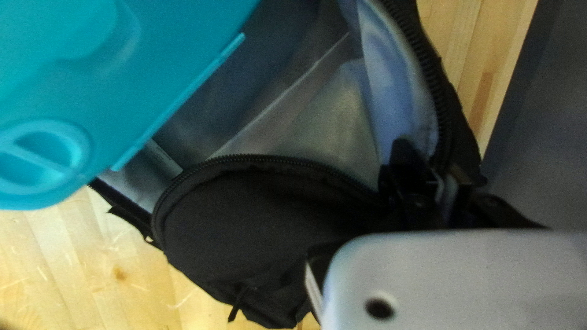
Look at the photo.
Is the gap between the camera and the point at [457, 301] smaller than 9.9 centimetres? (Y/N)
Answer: Y.
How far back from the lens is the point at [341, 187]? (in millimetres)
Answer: I'd estimate 155 millimetres.
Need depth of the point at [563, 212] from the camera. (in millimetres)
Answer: About 479 millimetres.
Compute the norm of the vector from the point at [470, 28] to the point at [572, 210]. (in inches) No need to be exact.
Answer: About 13 inches, straight-line.
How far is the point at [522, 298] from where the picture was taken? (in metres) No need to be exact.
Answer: The point at [522, 298] sits about 0.06 metres away.
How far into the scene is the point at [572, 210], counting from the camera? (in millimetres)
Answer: Its depth is about 467 millimetres.
